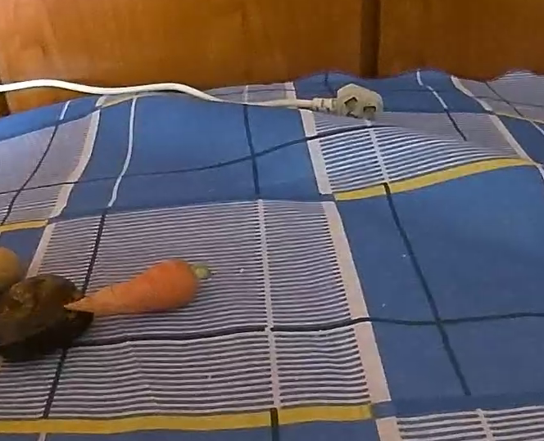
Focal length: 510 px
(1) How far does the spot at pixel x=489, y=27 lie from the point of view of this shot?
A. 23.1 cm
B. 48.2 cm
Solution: B
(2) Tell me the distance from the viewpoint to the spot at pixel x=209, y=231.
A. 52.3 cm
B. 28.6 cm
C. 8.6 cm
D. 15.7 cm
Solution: B
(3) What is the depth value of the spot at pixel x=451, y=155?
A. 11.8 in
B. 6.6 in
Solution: A
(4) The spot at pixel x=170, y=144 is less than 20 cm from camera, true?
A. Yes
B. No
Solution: B
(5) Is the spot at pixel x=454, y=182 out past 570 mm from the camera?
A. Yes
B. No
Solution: B
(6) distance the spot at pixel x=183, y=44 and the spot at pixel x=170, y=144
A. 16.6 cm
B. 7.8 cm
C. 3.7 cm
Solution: A
